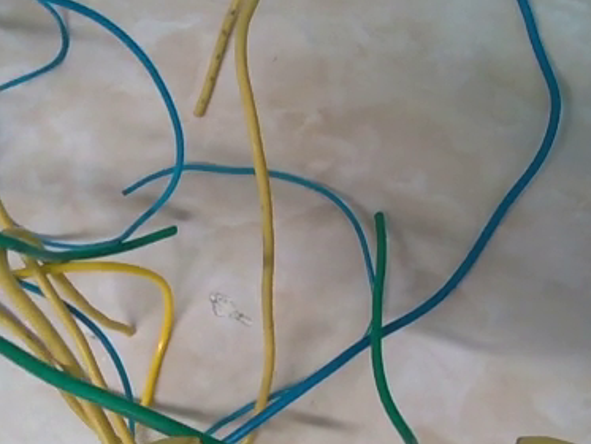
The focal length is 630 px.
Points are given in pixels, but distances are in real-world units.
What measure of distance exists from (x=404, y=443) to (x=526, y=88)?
12.2 centimetres

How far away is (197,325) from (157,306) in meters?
0.02

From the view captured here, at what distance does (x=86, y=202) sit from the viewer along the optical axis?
22.8 cm

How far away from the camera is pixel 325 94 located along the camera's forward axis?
0.21 metres

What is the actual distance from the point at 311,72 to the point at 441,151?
0.174 feet

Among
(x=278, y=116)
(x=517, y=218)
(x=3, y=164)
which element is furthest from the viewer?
(x=3, y=164)

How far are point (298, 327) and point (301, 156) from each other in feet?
0.19

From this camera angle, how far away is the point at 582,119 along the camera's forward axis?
19.5 cm

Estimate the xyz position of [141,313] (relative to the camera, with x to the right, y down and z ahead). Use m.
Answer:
(-0.052, 0.031, 0.218)

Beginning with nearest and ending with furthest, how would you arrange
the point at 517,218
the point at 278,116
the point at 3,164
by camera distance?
the point at 517,218 < the point at 278,116 < the point at 3,164

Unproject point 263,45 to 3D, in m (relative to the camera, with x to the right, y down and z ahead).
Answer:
(-0.011, -0.062, 0.222)

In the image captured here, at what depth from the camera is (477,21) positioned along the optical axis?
0.678ft

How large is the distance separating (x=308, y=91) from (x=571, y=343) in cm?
12.0

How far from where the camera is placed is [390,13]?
214 millimetres

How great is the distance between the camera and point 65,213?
0.23 meters

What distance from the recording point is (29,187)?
23.4 centimetres

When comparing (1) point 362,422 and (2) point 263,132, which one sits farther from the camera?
(2) point 263,132

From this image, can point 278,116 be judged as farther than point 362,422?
Yes

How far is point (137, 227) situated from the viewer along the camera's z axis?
0.731 feet

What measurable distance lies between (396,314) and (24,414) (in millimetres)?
133

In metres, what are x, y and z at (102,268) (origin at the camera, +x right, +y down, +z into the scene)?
(-0.066, 0.016, 0.222)

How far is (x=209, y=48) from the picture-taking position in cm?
22.6
